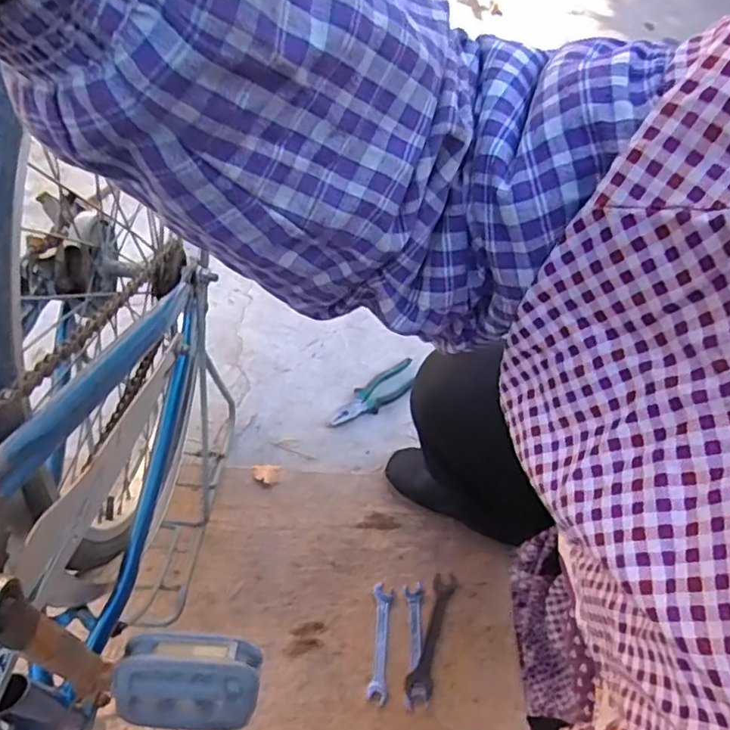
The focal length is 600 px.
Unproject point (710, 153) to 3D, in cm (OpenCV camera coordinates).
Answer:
(10.2, -6.3, 18.0)

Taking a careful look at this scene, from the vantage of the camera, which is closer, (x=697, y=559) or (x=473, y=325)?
(x=697, y=559)

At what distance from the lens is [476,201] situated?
234mm

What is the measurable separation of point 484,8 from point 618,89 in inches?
79.53

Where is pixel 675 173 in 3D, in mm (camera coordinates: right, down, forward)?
(95, -59, 187)

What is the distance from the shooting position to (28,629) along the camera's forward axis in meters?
0.293

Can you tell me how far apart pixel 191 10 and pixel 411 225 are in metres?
0.112

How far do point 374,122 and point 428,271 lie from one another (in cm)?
7.1

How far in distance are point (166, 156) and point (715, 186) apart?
0.526 ft

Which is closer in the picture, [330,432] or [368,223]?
[368,223]

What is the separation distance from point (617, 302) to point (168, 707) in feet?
1.268

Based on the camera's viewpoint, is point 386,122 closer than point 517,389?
Yes

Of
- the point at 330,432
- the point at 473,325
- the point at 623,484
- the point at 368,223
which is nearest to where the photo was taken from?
the point at 623,484

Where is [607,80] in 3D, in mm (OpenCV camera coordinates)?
(84, -99, 212)

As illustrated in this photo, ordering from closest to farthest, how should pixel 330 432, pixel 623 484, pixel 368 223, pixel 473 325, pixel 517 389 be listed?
pixel 623 484
pixel 368 223
pixel 517 389
pixel 473 325
pixel 330 432

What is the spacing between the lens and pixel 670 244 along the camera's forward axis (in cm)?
18.9

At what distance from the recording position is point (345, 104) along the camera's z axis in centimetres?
19.3

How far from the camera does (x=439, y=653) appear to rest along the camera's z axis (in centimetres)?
79.9

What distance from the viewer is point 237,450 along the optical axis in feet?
3.142

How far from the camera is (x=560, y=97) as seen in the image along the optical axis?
218mm

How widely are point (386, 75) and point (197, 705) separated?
0.404 m

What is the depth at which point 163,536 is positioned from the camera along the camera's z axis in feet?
2.779

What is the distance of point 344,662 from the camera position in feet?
2.566
